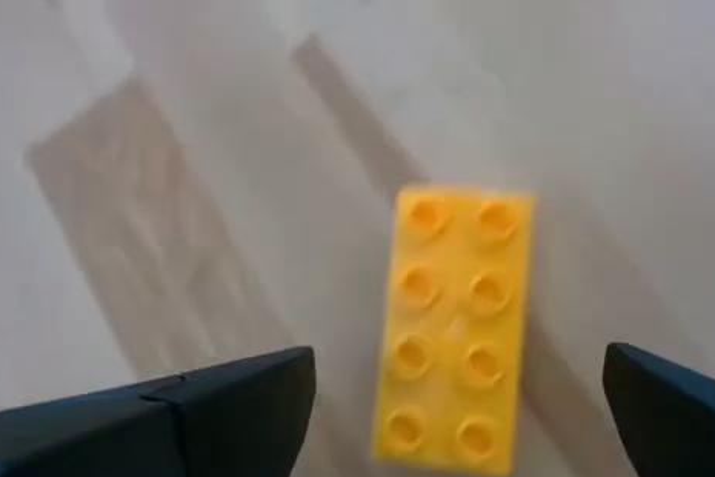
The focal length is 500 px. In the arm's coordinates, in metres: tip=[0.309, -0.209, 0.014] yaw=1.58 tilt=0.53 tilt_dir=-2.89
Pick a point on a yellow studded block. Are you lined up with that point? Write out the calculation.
Yellow studded block: at (457, 286)
Spot straight below the gripper: (458, 368)
Gap right in the image ≈ 0.000 m
Gap up in the image ≈ 0.017 m
Image right, in the arm's axes = (cos(yaw), sin(yaw)) = (cos(1.58), sin(1.58)) = (-0.009, 1.000)
Image up, in the arm's axes = (-sin(yaw), cos(yaw)) = (-1.000, -0.009)
Move = gap right × image right + gap up × image up = 0.000 × (-0.009, 1.000) + 0.017 × (-1.000, -0.009) = (-0.017, 0.000) m
Target = tip + move = (0.309, -0.209) + (-0.017, 0.000) = (0.292, -0.209) m
Distance to move = √((-0.017)² + 0.000²) = 0.017 m
Lined up (within 0.02 m)? 0.017 < 0.02, so yes
